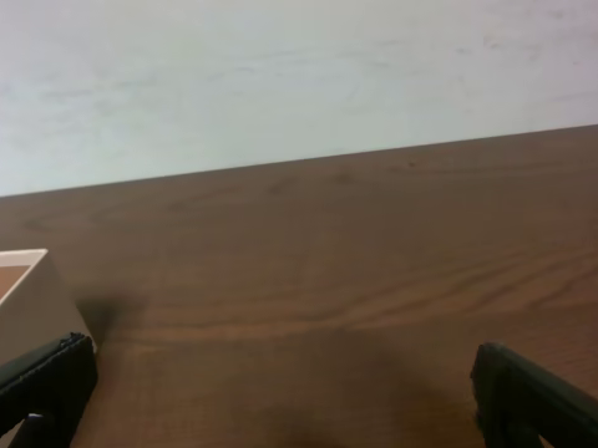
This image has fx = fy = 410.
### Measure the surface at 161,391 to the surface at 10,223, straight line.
distance from the surface at 161,391 to the surface at 10,223 is roughly 400 millimeters

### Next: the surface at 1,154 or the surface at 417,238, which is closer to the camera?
Between the surface at 1,154 and the surface at 417,238, the lens is nearest to the surface at 417,238.

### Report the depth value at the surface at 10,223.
The distance between the camera and the surface at 10,223 comes out to 529 millimeters.

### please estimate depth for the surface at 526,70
Seen from the camera, the surface at 526,70 lies at a depth of 580 millimeters.

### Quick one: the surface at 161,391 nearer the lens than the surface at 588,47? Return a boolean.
True

